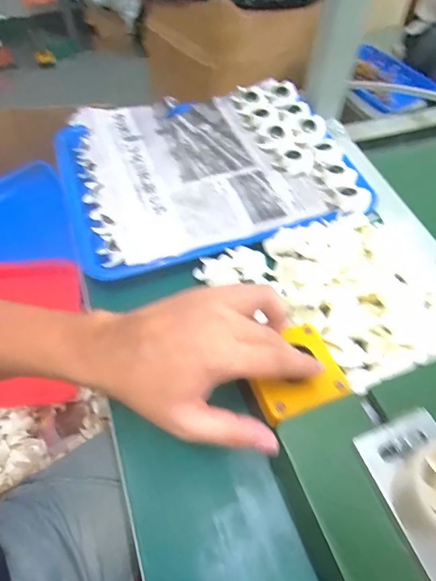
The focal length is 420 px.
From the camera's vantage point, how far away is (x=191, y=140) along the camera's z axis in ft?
1.733

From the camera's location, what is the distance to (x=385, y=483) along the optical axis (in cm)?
26.9

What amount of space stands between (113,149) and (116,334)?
1.028ft

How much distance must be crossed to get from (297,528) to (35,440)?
0.609 m

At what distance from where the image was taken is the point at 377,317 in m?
0.381

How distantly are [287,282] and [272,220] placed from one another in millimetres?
84

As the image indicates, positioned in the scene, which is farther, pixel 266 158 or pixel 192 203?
pixel 266 158

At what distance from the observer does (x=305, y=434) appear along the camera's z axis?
296 millimetres

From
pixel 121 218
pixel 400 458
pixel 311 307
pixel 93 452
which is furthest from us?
pixel 93 452

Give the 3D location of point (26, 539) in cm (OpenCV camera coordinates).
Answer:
(-19.8, 25.7, 43.0)

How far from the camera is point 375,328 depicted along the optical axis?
376mm

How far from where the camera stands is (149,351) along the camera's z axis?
266 millimetres

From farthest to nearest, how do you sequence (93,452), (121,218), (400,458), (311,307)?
(93,452) → (121,218) → (311,307) → (400,458)

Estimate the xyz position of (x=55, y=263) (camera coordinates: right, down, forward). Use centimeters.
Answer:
(-28.9, -4.7, 74.1)

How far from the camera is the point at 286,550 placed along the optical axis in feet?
0.984

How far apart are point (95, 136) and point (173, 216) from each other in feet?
0.584

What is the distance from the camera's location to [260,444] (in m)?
0.264

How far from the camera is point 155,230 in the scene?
17.38 inches

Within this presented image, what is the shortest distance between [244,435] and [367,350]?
6.47 inches

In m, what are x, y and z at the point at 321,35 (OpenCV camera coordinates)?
(0.135, -0.333, 0.543)

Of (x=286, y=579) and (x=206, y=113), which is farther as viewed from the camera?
(x=206, y=113)

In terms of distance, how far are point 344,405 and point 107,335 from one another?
0.177m

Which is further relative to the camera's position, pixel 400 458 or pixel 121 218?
pixel 121 218
